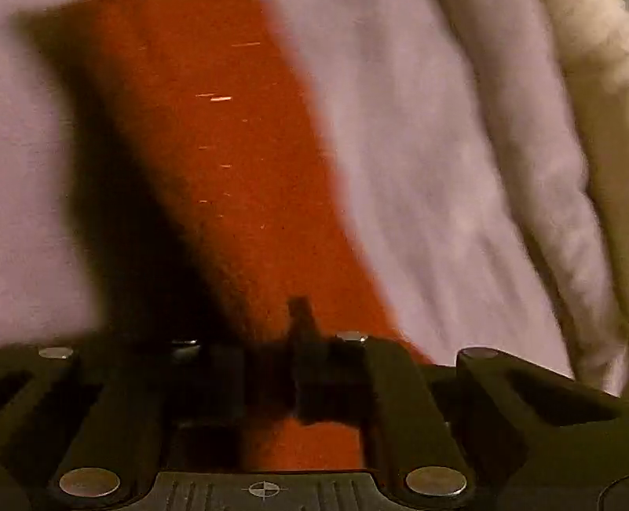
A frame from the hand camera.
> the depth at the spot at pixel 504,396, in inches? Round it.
3 inches
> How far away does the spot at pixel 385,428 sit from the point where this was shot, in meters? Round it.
0.08 meters
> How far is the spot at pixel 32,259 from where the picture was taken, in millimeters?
124 millimeters
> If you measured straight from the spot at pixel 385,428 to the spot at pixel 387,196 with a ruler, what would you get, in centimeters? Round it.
23 centimeters
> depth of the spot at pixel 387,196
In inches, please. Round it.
12 inches
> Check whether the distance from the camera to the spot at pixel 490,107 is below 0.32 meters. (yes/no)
No
